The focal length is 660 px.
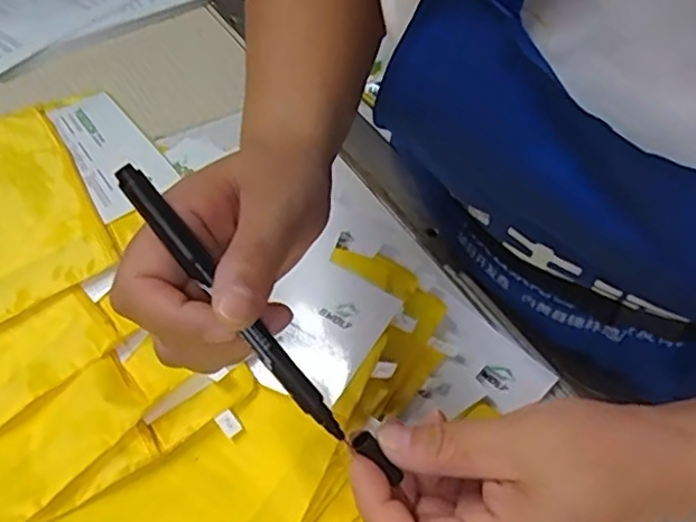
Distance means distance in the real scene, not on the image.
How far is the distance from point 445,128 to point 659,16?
0.296 ft

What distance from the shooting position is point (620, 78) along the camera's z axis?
0.746ft

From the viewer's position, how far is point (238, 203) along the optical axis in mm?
250

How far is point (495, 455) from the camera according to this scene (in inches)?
9.76

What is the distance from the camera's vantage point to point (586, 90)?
233 millimetres

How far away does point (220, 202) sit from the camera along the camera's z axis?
0.25 metres

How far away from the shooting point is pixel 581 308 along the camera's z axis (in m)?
0.41

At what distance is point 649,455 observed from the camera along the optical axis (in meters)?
0.25

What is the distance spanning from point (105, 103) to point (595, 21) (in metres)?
0.52

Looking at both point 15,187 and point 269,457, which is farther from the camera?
point 15,187

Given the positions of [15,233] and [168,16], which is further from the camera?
[168,16]

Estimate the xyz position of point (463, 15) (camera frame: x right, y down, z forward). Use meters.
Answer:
(0.041, -0.087, 0.238)

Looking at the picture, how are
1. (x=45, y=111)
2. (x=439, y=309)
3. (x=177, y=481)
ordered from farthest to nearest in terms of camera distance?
(x=45, y=111) → (x=439, y=309) → (x=177, y=481)

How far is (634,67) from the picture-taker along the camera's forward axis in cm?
22.4

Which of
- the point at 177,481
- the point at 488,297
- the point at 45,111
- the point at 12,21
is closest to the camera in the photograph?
the point at 177,481

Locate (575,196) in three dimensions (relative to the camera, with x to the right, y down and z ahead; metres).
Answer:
(0.084, -0.024, 0.250)

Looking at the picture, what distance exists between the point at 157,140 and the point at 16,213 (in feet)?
0.50

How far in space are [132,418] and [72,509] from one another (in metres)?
0.06

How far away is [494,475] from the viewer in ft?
0.81

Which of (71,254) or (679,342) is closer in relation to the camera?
(679,342)

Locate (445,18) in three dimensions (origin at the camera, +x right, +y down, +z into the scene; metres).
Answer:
(0.036, -0.089, 0.246)

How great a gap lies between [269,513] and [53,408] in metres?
0.14

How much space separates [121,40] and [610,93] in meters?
0.62
